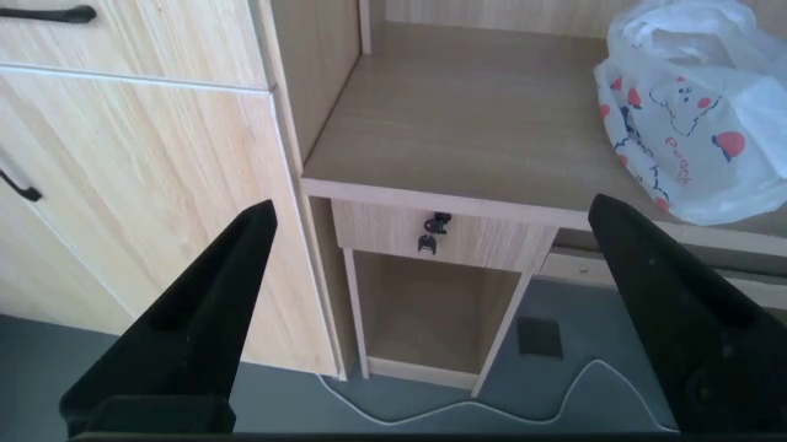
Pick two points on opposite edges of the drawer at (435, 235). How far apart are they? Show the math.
Real size ≈ 25.3 cm
Edges: (334, 222), (525, 248)
Apparent size = √((525 − 334)² + (248 − 222)²) = 193 px
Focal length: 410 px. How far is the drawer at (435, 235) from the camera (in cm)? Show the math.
Distance = focal length × real size ÷ apparent size = 410 × 25.3 ÷ 193 = 53.7 cm
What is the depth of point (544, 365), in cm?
102.0
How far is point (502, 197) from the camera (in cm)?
46.2
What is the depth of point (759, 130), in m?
0.363
